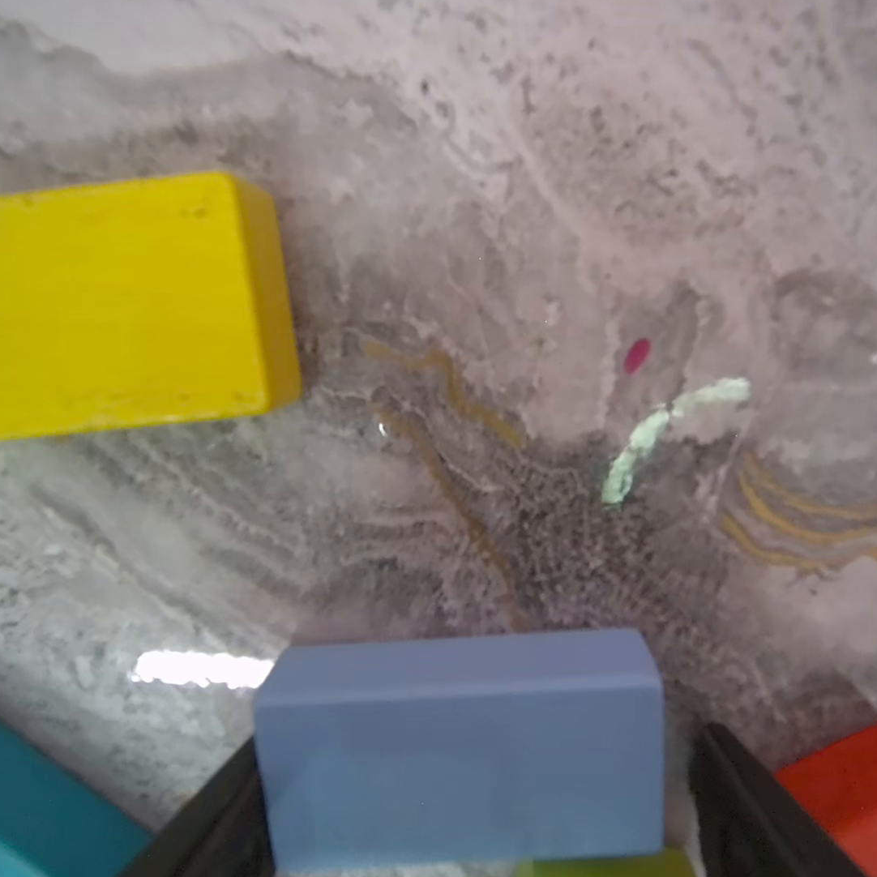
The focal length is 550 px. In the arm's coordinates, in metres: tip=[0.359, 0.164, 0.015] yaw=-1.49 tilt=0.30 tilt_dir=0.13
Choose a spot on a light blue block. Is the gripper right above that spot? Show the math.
Light blue block: pixel (438, 748)
Going straight down, the gripper lands at: (487, 758)
Offset right in the picture ~ -0.007 m
Offset up in the picture ~ 0.011 m
Picture right, in the arm's axes = (cos(yaw), sin(yaw)) = (cos(-1.49), sin(-1.49)) = (0.081, -0.997)
Picture up, in the arm's axes = (-sin(yaw), cos(yaw)) = (0.997, 0.081)
Move = offset right * picture right + offset up * picture up = -0.007 * (0.081, -0.997) + 0.011 * (0.997, 0.081) = (0.010, 0.008) m
Target = tip + move = (0.359, 0.164) + (0.010, 0.008) = (0.369, 0.172) m
Length of the move = sqrt(0.010**2 + 0.008**2) = 0.013 m
Lined up (within 0.02 m)? 0.013 < 0.02, so yes
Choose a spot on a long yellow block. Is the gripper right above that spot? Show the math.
Long yellow block: pixel (70, 309)
Going straight down, the gripper lands at: (487, 758)
Offset right in the picture ~ -0.054 m
Offset up in the picture ~ 0.070 m
Picture right, in the arm's axes = (cos(yaw), sin(yaw)) = (cos(-1.49), sin(-1.49)) = (0.081, -0.997)
Picture up, in the arm's axes = (-sin(yaw), cos(yaw)) = (0.997, 0.081)
Move = offset right * picture right + offset up * picture up = -0.054 * (0.081, -0.997) + 0.070 * (0.997, 0.081) = (0.065, 0.060) m
Target = tip + move = (0.359, 0.164) + (0.065, 0.060) = (0.424, 0.224) m
Length of the move = sqrt(0.065**2 + 0.060**2) = 0.088 m
Lined up (within 0.02 m)? 0.088 >= 0.02, so no
